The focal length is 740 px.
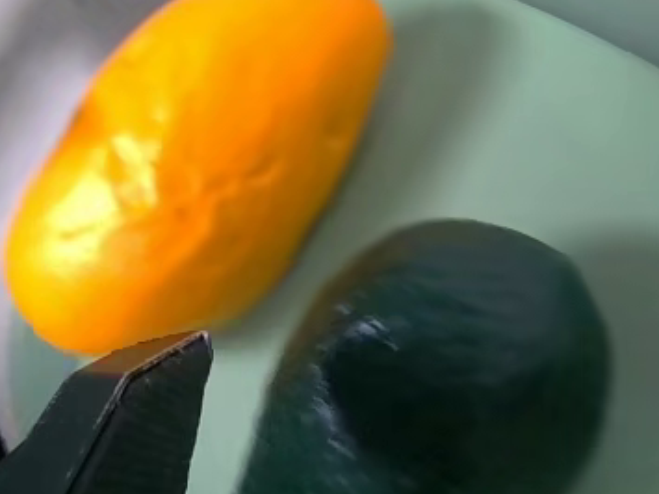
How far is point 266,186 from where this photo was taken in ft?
0.502

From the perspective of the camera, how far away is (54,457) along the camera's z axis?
6.6cm

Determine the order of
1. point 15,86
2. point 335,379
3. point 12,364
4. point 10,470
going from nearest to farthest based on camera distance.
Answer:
point 10,470 → point 335,379 → point 12,364 → point 15,86

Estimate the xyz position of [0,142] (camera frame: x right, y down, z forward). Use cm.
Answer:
(-12.7, -4.0, 29.5)

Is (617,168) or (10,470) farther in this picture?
(617,168)

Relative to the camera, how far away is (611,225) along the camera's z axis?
0.488 feet

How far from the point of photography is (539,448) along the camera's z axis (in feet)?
0.359

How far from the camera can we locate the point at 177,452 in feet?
0.288

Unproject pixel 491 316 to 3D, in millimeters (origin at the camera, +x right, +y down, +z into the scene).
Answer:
(24, 10, 109)

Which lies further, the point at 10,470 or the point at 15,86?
the point at 15,86

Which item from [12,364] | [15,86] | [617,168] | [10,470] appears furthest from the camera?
[15,86]

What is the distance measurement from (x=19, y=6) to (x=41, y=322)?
197 mm

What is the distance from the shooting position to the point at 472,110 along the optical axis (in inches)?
6.93

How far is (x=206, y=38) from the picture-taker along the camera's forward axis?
0.521 ft

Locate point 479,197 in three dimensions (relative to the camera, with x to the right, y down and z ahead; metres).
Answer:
(0.035, -0.011, 0.168)

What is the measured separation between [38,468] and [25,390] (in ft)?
0.619

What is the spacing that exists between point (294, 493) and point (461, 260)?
4.6 centimetres

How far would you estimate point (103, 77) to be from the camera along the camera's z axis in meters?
0.172

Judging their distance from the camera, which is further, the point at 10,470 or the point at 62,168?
the point at 62,168

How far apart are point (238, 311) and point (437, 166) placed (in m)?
0.058

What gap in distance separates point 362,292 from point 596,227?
2.43 inches

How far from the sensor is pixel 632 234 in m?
0.146

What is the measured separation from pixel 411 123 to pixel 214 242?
6.1 cm
